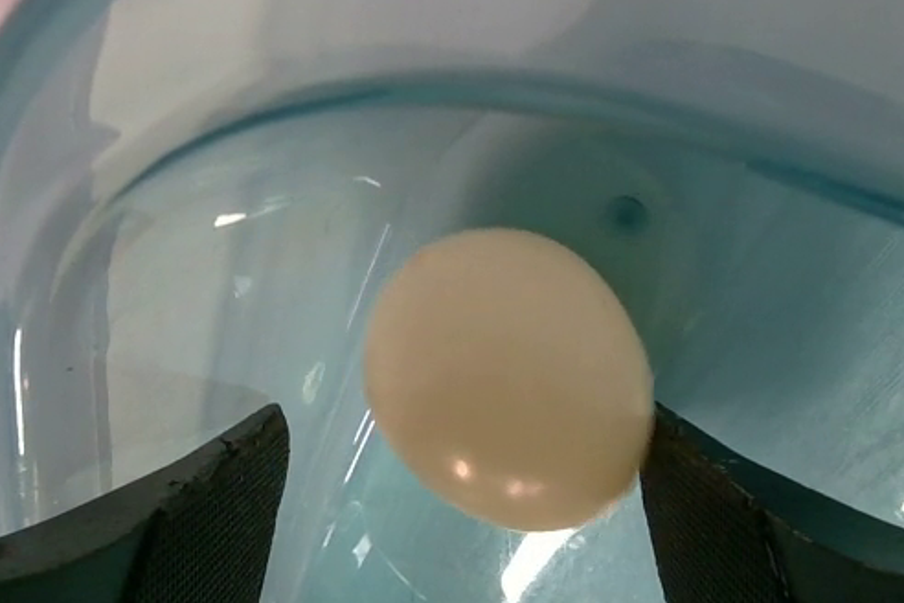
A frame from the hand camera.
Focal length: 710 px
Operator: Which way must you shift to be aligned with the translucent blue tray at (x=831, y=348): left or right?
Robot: right
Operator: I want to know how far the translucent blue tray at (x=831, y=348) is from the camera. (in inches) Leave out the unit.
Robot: 5.0
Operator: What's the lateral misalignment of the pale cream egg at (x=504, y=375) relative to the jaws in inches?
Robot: 0.4 right
